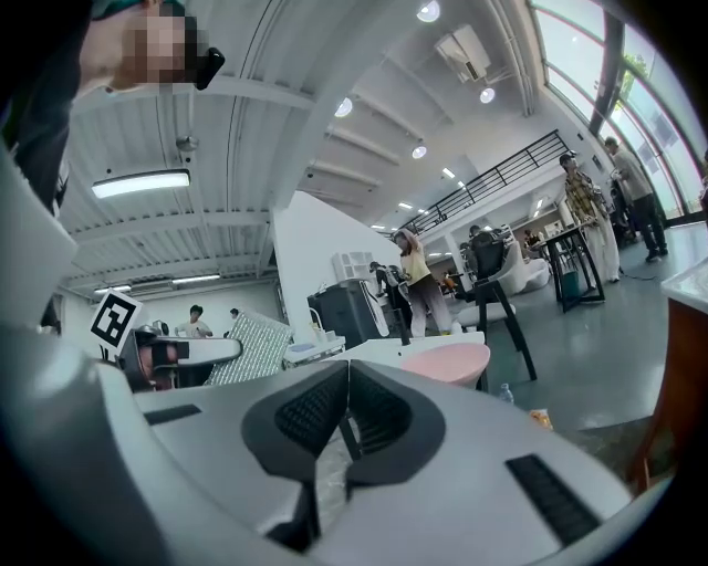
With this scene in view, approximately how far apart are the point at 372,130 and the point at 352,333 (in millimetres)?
5543

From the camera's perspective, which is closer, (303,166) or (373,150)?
(303,166)

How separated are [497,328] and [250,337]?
210.0 cm

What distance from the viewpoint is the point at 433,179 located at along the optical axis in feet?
16.513

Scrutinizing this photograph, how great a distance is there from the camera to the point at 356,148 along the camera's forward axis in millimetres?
4502

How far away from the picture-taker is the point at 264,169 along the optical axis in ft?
5.668

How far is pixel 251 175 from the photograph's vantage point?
1.725 m

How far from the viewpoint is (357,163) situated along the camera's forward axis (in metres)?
5.096

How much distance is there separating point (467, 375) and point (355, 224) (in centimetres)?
418.4

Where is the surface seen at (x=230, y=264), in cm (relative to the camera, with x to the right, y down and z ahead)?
(-278.2, -30.1, 329.6)

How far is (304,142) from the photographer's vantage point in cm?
131.2

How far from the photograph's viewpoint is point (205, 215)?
1.869m

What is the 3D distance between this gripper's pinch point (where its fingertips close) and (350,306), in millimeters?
1734

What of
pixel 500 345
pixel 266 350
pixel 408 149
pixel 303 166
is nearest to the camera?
pixel 266 350

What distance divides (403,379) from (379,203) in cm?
755.6

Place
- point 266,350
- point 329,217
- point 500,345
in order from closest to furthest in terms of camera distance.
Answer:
point 266,350
point 500,345
point 329,217

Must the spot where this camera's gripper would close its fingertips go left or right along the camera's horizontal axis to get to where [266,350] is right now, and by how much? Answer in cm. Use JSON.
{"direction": "left", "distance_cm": 11.2}

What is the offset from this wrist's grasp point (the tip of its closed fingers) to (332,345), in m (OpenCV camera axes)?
(-0.161, 0.499, 1.195)

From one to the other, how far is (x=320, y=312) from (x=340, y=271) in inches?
53.47

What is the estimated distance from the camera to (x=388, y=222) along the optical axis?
728.8cm

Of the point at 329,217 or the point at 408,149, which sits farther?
the point at 408,149

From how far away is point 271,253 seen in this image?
3456 mm

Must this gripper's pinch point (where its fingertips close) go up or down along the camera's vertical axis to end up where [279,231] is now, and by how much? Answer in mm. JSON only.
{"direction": "up", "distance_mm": 668}

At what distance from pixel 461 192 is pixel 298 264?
575.6 cm

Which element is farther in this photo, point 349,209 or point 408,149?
point 349,209

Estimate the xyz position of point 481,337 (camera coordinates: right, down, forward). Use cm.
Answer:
(47.1, 21.9, 50.2)

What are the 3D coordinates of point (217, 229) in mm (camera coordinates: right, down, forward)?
(-2380, -854, 2394)
